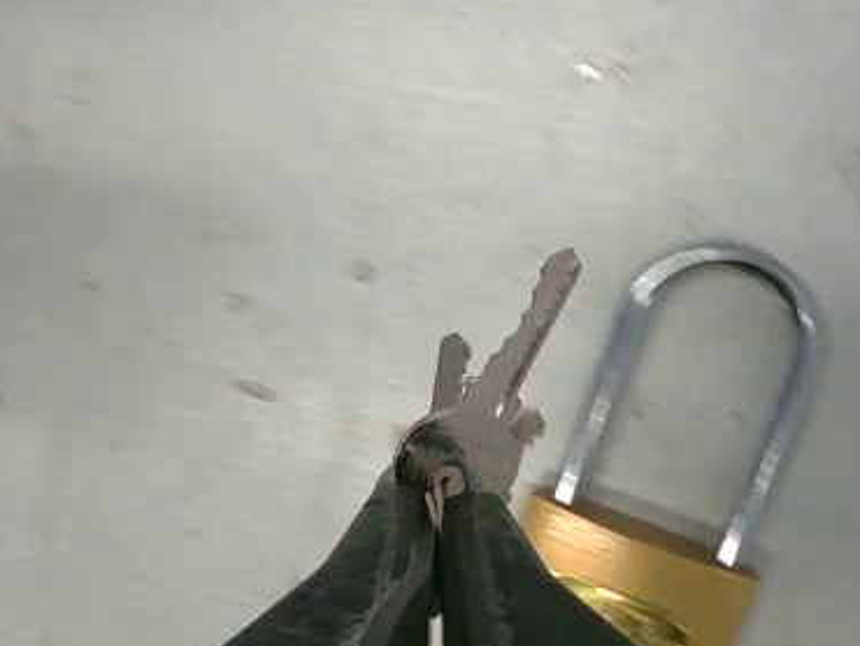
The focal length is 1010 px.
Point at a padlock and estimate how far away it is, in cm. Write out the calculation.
Position in the image: (670, 591)
Edge pixels: (588, 397), (771, 483)
Size in pixels = √((771 - 588)² + (483 - 397)²) = 202 px
Actual size ≈ 4.7 cm
Depth = focal length × actual size / size in pixels = 1010 × 4.7 / 202 = 23.5 cm
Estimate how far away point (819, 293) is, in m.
0.23
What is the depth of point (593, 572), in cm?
23.6
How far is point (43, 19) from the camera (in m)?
0.27
